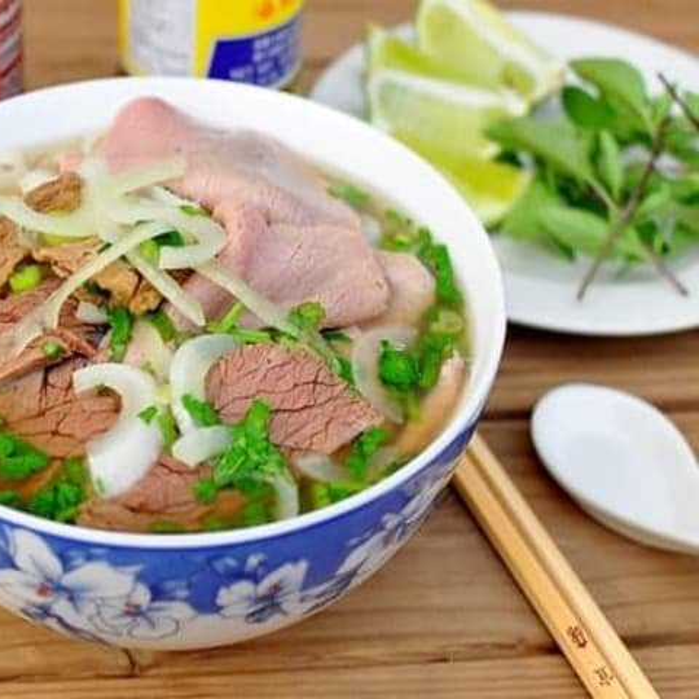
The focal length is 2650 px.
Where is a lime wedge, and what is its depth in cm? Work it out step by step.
Pixel: (437, 111)
Edges: (367, 96), (522, 114)
Apparent size = √((522 - 367)² + (114 - 96)²) = 156 px
True size ≈ 5.6 cm
Distance = focal length × true size / apparent size = 2650 × 5.6 / 156 = 95.1 cm
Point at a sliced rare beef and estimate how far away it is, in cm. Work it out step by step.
Pixel: (259, 214)
Edges: (123, 109), (382, 310)
Apparent size = √((382 - 123)² + (310 - 109)²) = 328 px
True size ≈ 9.6 cm
Distance = focal length × true size / apparent size = 2650 × 9.6 / 328 = 77.6 cm
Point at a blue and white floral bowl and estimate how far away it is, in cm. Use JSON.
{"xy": [204, 562], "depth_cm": 68.4}
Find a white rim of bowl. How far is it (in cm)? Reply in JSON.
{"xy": [191, 538], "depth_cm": 67.9}
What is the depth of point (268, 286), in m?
0.761
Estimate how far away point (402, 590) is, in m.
0.784
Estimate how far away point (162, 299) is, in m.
0.742
